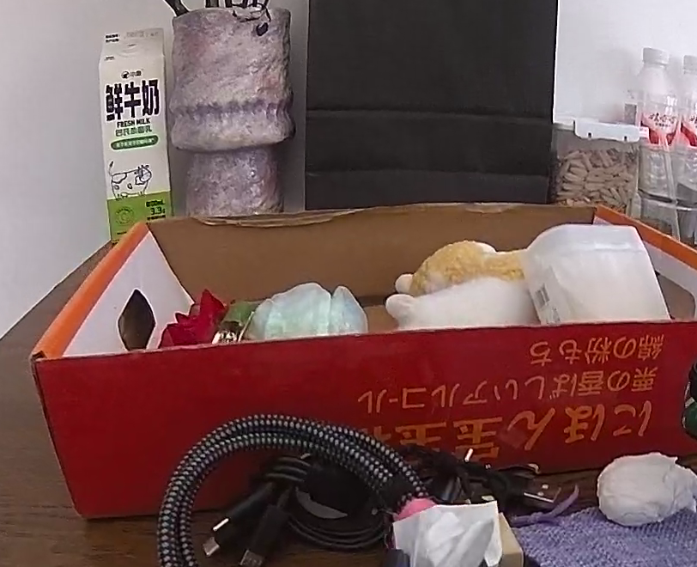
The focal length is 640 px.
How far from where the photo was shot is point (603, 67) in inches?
28.48

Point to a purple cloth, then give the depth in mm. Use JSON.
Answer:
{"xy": [689, 554], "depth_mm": 183}

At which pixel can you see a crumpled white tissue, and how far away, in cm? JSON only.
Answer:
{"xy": [440, 563], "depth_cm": 12.1}

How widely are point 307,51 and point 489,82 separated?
8.05 inches

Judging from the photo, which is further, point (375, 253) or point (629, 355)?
point (375, 253)

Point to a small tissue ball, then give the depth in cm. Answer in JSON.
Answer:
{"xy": [646, 489], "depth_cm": 20.4}

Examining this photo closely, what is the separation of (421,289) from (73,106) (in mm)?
572

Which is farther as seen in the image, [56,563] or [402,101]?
[402,101]

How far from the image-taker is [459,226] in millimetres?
444

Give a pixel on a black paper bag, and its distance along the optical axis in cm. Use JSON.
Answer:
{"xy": [433, 75], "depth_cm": 63.0}

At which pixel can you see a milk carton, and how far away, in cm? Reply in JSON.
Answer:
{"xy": [136, 143], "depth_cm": 65.9}

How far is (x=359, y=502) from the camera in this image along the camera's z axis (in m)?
0.21

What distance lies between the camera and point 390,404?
0.23 metres

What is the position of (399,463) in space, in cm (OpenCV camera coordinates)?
(1.7, 5.9, 20.6)

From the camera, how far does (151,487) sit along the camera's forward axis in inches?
8.98

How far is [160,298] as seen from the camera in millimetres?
381

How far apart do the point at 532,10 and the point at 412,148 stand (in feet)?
0.63

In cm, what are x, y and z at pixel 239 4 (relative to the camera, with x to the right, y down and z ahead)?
(-11.5, -28.6, 60.6)

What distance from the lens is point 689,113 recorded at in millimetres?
698

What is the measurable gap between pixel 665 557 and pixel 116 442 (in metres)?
0.20

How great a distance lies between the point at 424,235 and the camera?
0.44 m

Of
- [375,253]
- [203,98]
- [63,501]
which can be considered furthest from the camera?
[203,98]

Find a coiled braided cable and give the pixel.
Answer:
[178, 518]
